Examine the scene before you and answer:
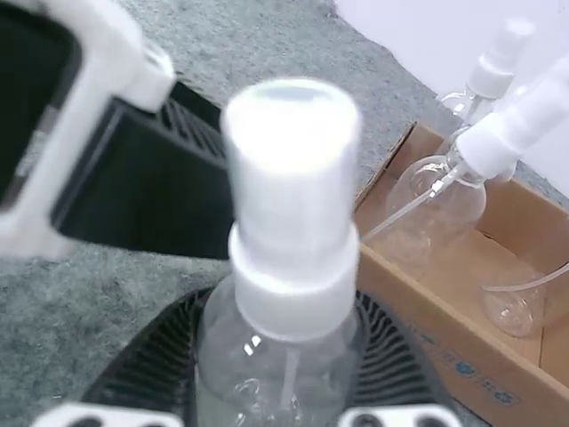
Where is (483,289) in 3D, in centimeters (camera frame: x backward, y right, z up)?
(-26.7, 12.6, -5.0)

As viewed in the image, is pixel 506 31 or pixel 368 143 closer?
pixel 506 31

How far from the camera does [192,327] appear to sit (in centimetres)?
10.1

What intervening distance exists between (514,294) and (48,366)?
27.2cm

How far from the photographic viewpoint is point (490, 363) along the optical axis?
0.190m

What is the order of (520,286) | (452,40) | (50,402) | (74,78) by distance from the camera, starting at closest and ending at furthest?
(74,78), (50,402), (520,286), (452,40)

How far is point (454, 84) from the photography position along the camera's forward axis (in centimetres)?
44.1

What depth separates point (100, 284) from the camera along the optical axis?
190 mm

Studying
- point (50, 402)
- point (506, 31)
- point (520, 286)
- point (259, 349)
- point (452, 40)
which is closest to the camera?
point (259, 349)

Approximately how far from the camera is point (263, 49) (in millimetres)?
368

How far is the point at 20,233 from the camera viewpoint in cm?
6.6

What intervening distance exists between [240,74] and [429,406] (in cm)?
30.4

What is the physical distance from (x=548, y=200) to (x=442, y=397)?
0.814 ft

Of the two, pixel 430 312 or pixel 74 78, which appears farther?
pixel 430 312

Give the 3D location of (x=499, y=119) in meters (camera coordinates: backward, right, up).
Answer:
(-0.154, 0.079, 0.036)

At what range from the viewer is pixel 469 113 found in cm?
23.6

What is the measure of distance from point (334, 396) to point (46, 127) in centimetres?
8.3

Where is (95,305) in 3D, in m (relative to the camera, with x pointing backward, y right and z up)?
(-0.184, -0.090, -0.042)

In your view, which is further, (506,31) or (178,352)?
(506,31)

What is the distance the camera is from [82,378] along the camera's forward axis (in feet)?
0.540

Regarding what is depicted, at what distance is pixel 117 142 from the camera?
6.7 cm

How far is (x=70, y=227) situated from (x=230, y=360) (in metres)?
0.049
